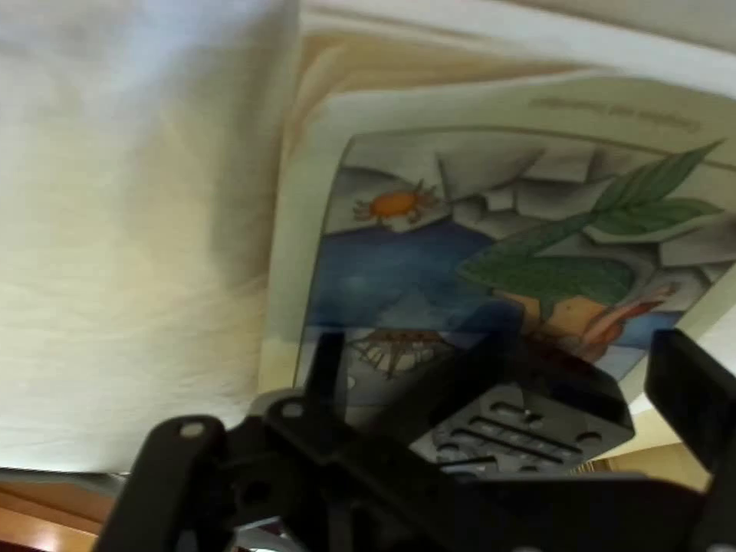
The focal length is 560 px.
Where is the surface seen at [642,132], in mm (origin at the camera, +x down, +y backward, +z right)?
(-29, -111, 56)

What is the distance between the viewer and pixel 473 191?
11.9cm

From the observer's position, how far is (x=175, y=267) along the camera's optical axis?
0.433ft

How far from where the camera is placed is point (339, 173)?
0.372ft

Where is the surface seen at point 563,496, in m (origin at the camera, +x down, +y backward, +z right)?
(0.036, -0.090, 0.032)

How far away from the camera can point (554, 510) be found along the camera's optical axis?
0.280ft

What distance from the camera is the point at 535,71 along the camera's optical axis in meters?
0.101

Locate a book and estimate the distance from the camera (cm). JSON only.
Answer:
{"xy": [438, 108], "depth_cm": 10.4}

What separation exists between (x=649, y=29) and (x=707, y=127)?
24 mm

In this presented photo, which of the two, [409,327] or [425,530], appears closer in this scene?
[425,530]

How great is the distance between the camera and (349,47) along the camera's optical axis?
9.8cm

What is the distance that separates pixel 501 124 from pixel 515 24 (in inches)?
0.70

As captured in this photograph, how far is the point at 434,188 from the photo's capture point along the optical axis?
0.385ft

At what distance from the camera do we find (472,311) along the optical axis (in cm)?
14.8

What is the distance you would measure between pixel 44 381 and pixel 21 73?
0.094 m

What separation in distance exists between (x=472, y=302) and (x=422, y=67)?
6.6 centimetres

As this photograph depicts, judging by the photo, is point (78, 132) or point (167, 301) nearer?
point (78, 132)

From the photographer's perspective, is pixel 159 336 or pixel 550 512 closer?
pixel 550 512
